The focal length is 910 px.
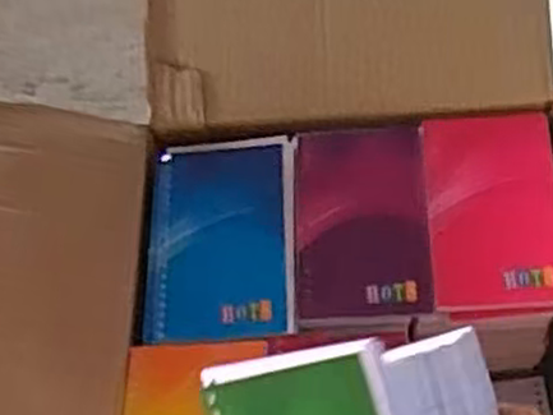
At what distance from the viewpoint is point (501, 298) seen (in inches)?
20.77

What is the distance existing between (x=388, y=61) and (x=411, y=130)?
0.051 m

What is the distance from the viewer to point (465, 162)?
568 millimetres

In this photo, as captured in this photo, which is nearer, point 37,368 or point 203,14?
point 37,368

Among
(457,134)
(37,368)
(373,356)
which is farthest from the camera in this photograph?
(457,134)

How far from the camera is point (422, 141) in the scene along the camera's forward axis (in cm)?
58.0

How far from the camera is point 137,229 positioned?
22.61 inches

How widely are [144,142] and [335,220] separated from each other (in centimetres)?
13.8

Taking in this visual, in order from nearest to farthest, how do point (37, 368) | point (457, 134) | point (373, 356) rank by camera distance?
point (373, 356) → point (37, 368) → point (457, 134)

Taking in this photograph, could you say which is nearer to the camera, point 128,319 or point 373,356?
point 373,356

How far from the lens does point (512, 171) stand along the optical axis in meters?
0.561

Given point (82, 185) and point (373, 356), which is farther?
point (82, 185)

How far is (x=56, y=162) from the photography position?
0.550 m

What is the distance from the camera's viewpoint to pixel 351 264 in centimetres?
54.7

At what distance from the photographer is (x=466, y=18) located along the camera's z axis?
59.6cm

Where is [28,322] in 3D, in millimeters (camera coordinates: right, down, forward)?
(-135, 63, 516)

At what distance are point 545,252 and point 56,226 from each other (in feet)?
0.938

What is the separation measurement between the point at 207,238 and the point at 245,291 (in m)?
0.043

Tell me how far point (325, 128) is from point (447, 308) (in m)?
0.150

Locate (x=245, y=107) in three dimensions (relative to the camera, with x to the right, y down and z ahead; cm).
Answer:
(-1.9, -6.5, 60.6)

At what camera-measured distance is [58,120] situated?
569mm

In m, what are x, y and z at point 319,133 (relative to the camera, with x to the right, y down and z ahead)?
(0.029, -0.048, 0.595)

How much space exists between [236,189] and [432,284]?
0.449 feet
